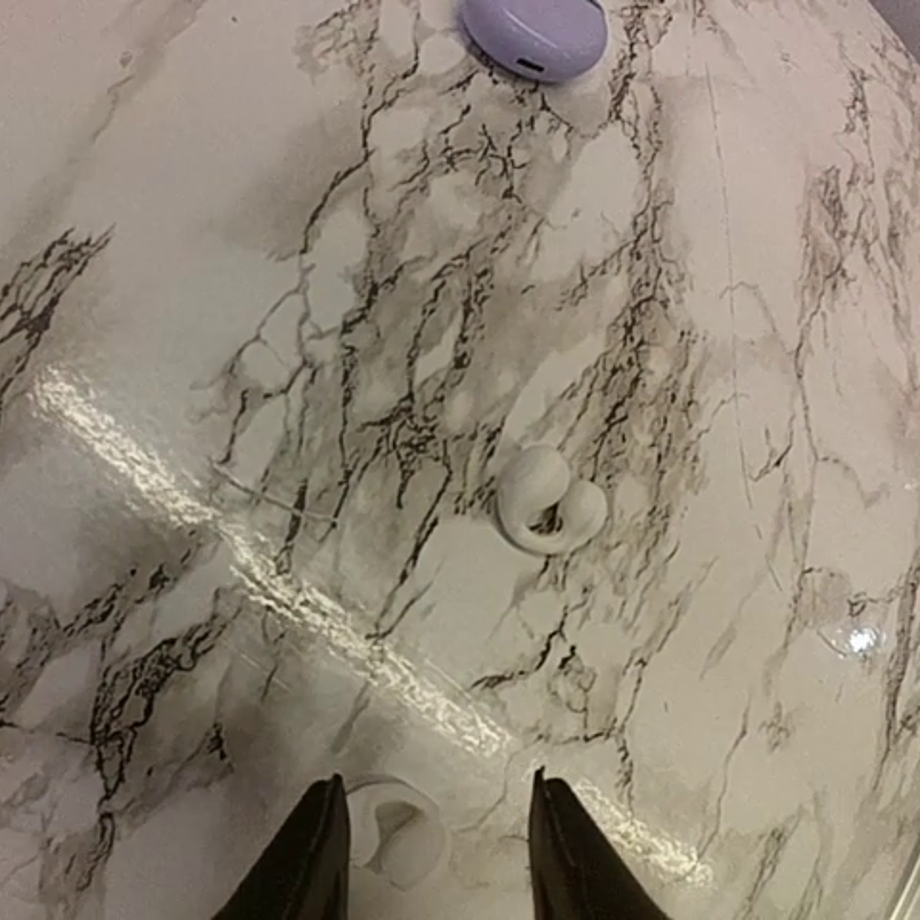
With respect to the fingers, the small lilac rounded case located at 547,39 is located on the right.
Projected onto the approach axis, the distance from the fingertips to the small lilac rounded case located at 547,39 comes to 5.5 inches.
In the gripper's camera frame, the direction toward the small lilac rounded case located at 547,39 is up.
